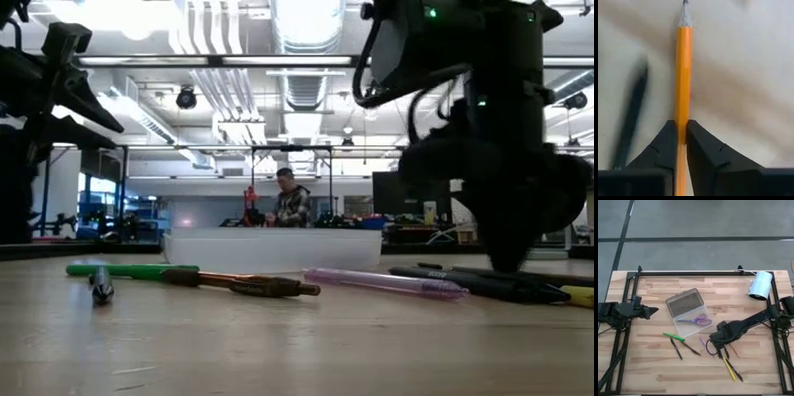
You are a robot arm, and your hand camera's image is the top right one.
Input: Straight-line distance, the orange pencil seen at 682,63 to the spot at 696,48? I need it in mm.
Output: 11 millimetres
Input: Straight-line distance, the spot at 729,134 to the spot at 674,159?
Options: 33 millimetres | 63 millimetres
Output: 63 millimetres
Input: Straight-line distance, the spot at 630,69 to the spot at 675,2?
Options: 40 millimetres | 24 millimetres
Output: 40 millimetres
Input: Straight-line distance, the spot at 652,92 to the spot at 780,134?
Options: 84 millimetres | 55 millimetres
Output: 84 millimetres
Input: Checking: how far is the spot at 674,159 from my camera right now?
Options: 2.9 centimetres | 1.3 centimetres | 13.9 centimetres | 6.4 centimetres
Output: 6.4 centimetres
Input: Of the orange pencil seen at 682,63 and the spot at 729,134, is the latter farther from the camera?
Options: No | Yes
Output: Yes
